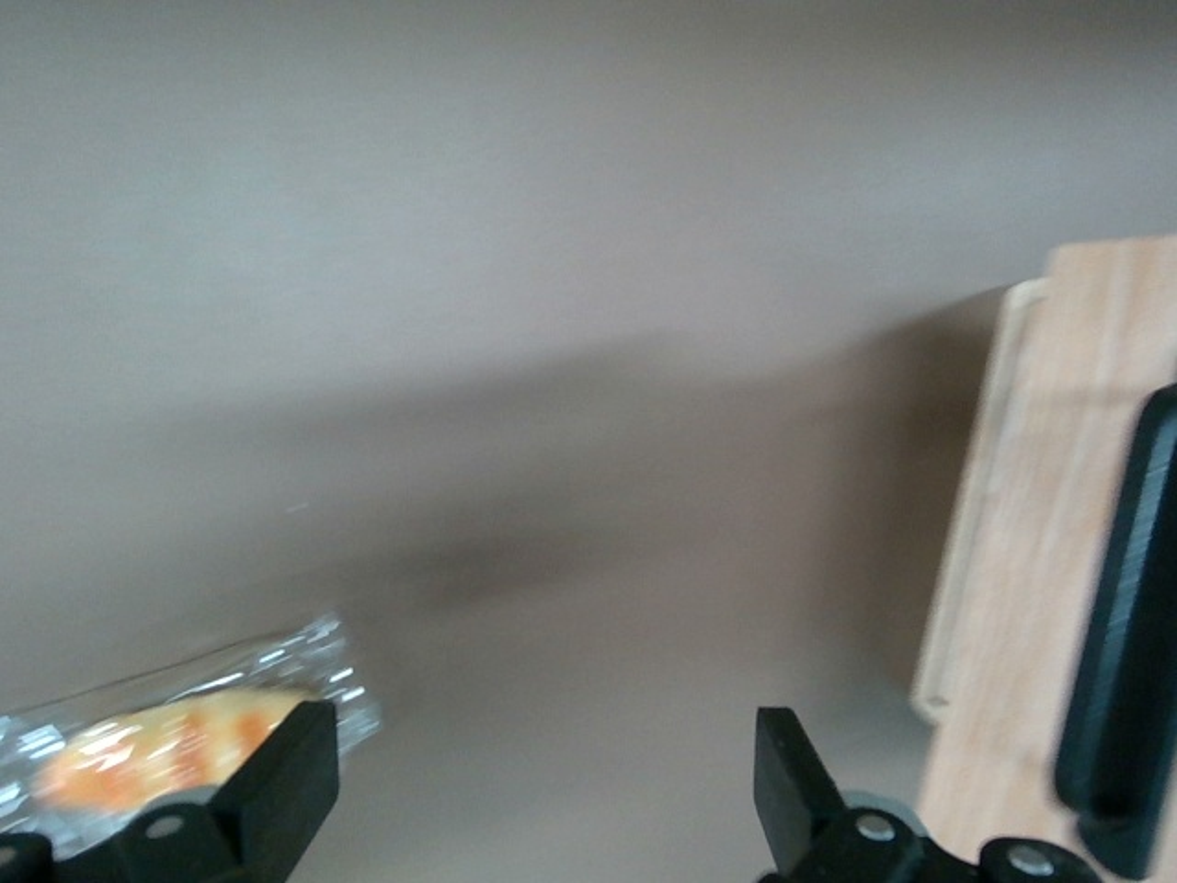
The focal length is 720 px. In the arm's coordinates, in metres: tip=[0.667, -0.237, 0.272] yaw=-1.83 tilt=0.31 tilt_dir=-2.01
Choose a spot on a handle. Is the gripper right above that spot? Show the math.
Handle: pixel (1128, 628)
Spot straight below the gripper: (428, 443)
Offset right in the image ≈ 0.265 m
Offset up in the image ≈ -0.053 m
Image right, in the arm's axes = (cos(yaw), sin(yaw)) = (cos(-1.83), sin(-1.83)) = (-0.256, -0.967)
Image up, in the arm's axes = (-sin(yaw), cos(yaw)) = (0.967, -0.256)
Move = offset right × image right + offset up × image up = 0.265 × (-0.256, -0.967) + (-0.053) × (0.967, -0.256) = (-0.119, -0.243) m
New position = tip + move = (0.667, -0.237) + (-0.119, -0.243) = (0.548, -0.480) m
Distance to move = √((-0.119)² + (-0.243)²) = 0.271 m
Lined up (within 0.02 m)? 0.271 ≥ 0.02, so no
